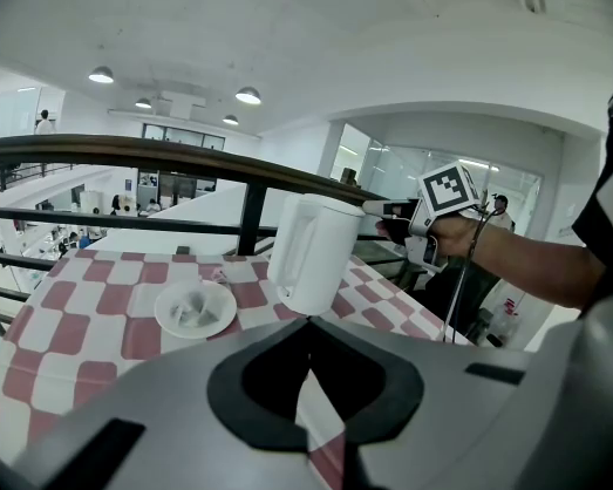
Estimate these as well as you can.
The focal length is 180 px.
**Question:** Compute the depth of the pale tea bag @ <199, 306> in camera coordinates. Report lengths in cm.
**Answer:** ~27.5 centimetres

**Question:** Could you tell me how far apart the white saucer @ <169, 315> and the black railing @ <159, 148> really are? Report lengths in cm.
**Answer:** ~40.1 centimetres

**Question:** How far is the spot at <463, 179> from me, looking through this camera? Report lengths in cm.
**Answer:** ~18.4 centimetres

**Question:** Guess how far the white kettle @ <312, 251> is from the lens. Report lengths in cm.
**Answer:** ~33.0 centimetres

**Question:** Estimate depth: the black railing @ <159, 148>. Report lengths in cm.
**Answer:** ~33.1 centimetres

**Question:** Estimate the camera's range to the white saucer @ <169, 315>. Report lengths in cm.
**Answer:** ~24.7 centimetres

**Question:** Nearer to camera: the spot at <192, 151>, or the spot at <181, 89>?
**Answer:** the spot at <192, 151>

**Question:** For this image, is the camera closer to the spot at <345, 136> or not, when compared with the spot at <306, 213>?
**Answer:** no

